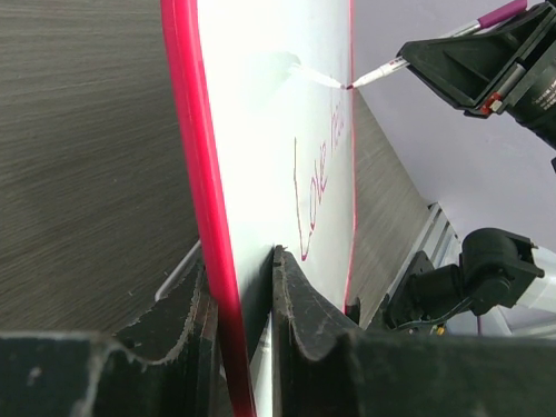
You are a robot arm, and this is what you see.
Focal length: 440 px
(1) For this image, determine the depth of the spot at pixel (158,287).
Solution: 30.2 cm
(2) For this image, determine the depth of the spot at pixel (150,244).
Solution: 31.2 cm
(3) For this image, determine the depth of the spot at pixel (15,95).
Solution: 27.7 cm
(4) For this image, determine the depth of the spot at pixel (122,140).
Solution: 33.2 cm
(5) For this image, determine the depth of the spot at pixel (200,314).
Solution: 9.1 cm
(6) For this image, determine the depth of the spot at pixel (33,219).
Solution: 25.4 cm
